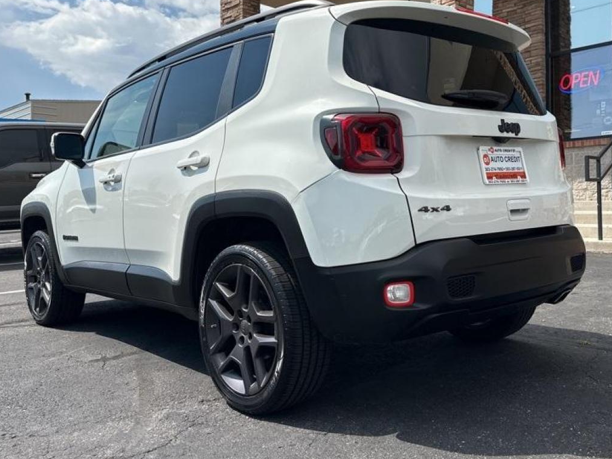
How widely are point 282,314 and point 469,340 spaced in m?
1.77

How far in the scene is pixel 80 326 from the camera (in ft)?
17.1

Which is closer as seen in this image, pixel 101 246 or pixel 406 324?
pixel 406 324

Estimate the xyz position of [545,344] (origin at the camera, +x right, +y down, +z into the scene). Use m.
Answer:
(1.56, 0.75, 3.99)

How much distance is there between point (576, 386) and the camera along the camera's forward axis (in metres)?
3.18

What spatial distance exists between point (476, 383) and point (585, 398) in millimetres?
541

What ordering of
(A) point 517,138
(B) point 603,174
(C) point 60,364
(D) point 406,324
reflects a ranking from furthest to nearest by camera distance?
1. (B) point 603,174
2. (C) point 60,364
3. (A) point 517,138
4. (D) point 406,324

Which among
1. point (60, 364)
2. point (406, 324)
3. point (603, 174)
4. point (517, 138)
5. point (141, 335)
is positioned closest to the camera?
point (406, 324)

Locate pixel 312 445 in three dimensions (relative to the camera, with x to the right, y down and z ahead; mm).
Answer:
(31, 905, 2647)

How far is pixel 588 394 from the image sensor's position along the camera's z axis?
121 inches

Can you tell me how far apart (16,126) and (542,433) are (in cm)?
953

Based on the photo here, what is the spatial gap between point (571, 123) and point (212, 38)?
970 cm

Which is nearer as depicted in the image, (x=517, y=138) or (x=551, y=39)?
(x=517, y=138)

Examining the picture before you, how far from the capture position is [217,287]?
10.3 feet

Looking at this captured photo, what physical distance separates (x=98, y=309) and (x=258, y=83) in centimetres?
371

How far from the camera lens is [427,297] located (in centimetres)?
249

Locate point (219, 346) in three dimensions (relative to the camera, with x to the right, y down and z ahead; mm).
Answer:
(-436, 588, 3172)

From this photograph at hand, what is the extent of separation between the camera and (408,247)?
251 cm

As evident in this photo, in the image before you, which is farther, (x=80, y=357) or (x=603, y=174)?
(x=603, y=174)

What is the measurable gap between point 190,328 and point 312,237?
263 centimetres

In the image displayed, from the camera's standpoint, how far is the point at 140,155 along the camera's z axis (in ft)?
12.5

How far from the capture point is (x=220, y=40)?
3.50m

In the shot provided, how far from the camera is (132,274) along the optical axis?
385 centimetres
